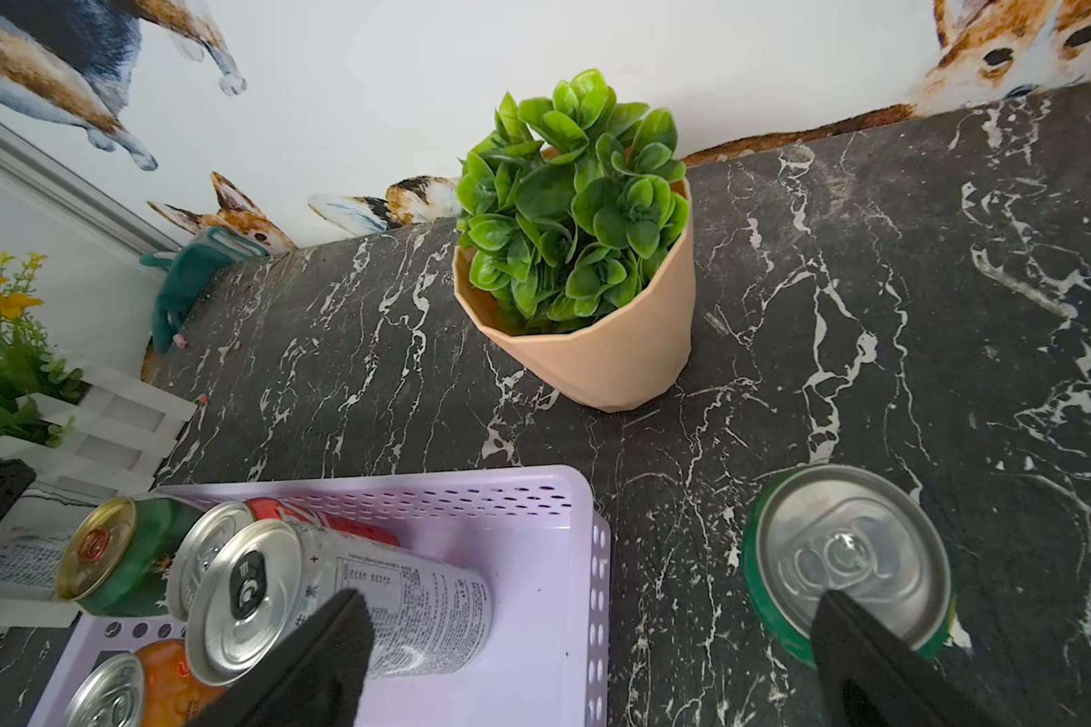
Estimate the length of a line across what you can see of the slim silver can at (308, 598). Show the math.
True size ≈ 14.5 cm
Opposite edges: (192, 604), (488, 591)
Apparent size = √((488 - 192)² + (604 - 591)²) = 296 px
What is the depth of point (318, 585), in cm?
18.1
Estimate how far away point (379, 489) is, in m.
0.270
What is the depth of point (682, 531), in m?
0.277
